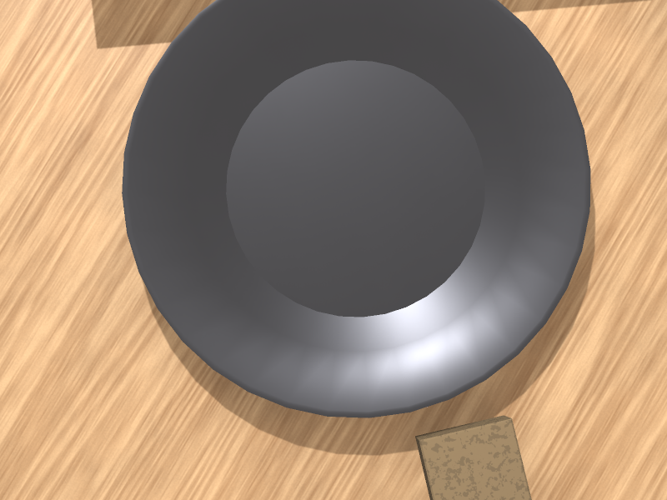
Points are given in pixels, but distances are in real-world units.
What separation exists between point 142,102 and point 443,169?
14.9cm

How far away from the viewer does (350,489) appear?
1.780 ft

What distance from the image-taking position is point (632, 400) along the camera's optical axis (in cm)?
54.6

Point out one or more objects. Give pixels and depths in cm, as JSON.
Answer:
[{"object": "plate", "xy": [356, 197], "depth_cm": 55.1}]

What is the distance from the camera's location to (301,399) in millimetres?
524

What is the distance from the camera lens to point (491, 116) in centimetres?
55.0

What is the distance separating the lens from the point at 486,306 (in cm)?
53.7

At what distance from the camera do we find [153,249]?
20.94 inches

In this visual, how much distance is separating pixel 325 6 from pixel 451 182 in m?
0.11

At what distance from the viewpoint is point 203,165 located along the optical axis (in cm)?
54.8

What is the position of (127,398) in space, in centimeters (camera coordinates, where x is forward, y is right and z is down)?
(54.6, -10.0, 7.2)

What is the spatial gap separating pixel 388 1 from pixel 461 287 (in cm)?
14.3

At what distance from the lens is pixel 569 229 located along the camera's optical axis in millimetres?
532

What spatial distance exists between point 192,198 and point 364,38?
11.5 centimetres

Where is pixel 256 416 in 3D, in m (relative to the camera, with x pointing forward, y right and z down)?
(0.546, -0.037, 0.080)
